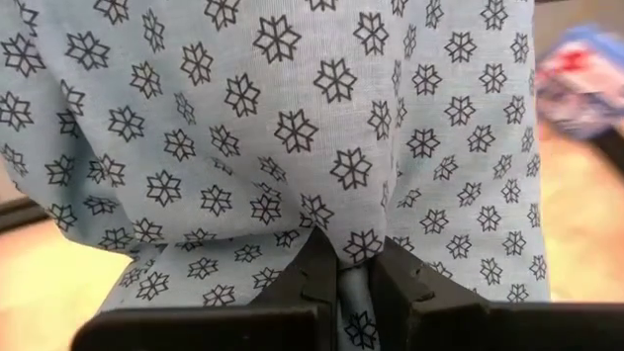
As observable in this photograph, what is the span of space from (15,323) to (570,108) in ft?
2.510

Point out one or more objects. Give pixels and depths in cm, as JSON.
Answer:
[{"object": "cloth", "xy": [353, 264], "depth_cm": 8.4}]

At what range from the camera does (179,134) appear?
0.311ft

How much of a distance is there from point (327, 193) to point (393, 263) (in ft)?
0.075

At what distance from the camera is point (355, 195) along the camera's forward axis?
7.9 centimetres

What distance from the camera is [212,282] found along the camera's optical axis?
102 millimetres

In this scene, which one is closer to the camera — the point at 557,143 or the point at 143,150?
the point at 143,150

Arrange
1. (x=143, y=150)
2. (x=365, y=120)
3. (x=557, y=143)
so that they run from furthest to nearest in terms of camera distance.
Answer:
(x=557, y=143) → (x=143, y=150) → (x=365, y=120)

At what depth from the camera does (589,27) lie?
47.1 cm

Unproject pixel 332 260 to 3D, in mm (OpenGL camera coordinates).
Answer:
(5, -20, -77)

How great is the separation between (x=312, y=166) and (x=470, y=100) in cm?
7.1

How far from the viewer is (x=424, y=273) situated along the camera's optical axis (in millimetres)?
69

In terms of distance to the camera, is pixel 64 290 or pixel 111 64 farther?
pixel 64 290

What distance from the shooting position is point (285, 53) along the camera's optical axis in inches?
2.96

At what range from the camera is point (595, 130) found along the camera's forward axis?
20.60 inches

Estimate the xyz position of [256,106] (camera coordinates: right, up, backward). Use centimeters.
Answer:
(-1.4, 1.7, -7.9)

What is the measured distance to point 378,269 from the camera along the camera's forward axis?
74mm

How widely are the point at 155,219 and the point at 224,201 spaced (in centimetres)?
2.4
